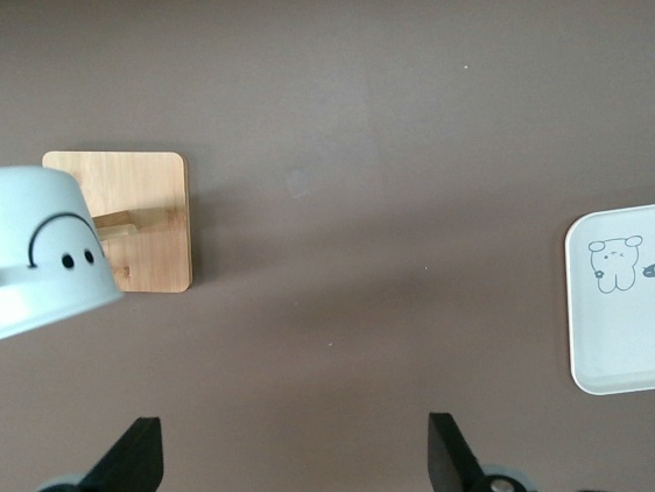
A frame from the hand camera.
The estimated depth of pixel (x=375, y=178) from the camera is 50 centimetres.
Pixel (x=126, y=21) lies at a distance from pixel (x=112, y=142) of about 13 centimetres.
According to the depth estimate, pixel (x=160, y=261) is 52 centimetres from the camera.
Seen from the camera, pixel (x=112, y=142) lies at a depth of 51 centimetres.
